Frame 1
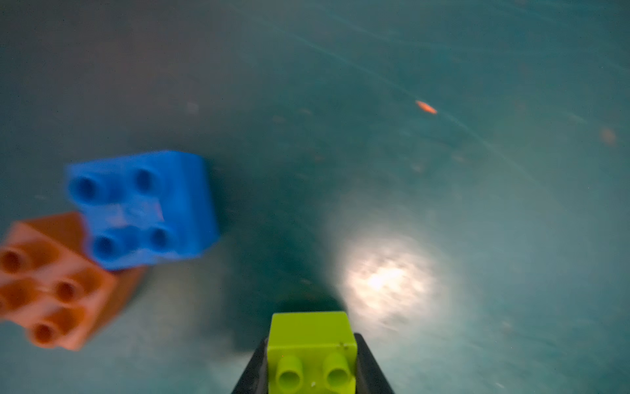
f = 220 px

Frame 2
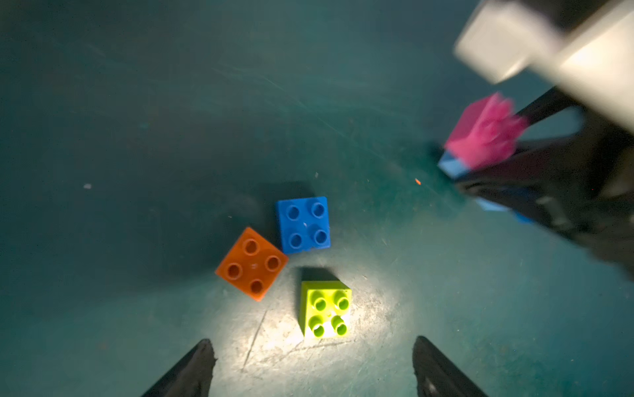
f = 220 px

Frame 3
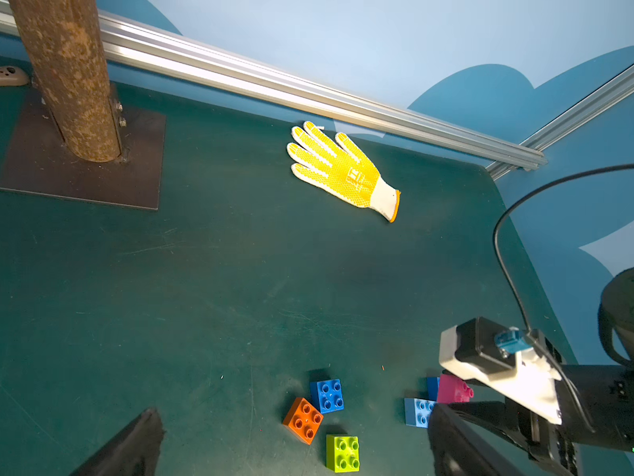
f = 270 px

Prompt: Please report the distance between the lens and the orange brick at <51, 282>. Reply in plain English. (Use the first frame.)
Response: Depth: 0.068m.

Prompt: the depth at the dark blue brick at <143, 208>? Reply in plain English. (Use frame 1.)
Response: The dark blue brick at <143, 208> sits about 0.068m away.

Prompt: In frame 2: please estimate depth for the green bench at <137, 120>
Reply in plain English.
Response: 0.128m, roughly.

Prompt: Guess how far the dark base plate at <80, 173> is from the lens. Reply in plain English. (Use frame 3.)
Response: 0.279m.

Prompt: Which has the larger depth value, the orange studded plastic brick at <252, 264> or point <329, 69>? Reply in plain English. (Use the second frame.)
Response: Point <329, 69>, I'd say.

